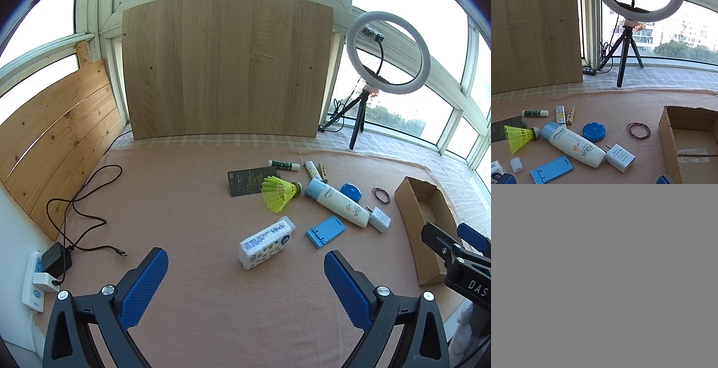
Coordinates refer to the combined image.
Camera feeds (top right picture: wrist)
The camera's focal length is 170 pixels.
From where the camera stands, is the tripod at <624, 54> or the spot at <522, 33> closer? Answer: The spot at <522, 33>
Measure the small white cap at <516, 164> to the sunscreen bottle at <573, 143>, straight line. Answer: 4.9 inches
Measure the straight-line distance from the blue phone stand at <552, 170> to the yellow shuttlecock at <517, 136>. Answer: 3.9 inches
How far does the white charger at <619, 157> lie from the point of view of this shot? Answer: 11.1 inches
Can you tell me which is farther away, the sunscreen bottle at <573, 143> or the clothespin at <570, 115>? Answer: The clothespin
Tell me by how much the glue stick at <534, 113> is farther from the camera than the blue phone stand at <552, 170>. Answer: 4.7 inches
